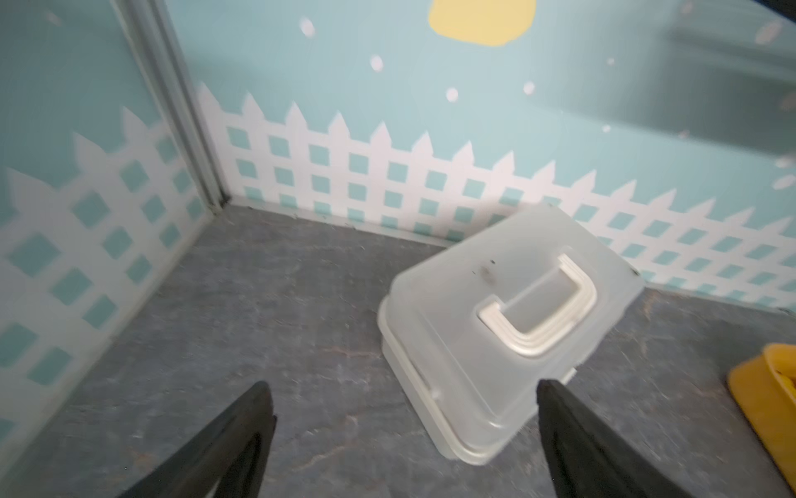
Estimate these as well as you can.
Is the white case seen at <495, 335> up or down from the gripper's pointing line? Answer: Go down.
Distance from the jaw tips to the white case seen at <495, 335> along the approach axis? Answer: 10.8 cm.
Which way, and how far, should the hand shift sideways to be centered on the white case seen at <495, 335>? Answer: 7.7 cm to the right, more or less.
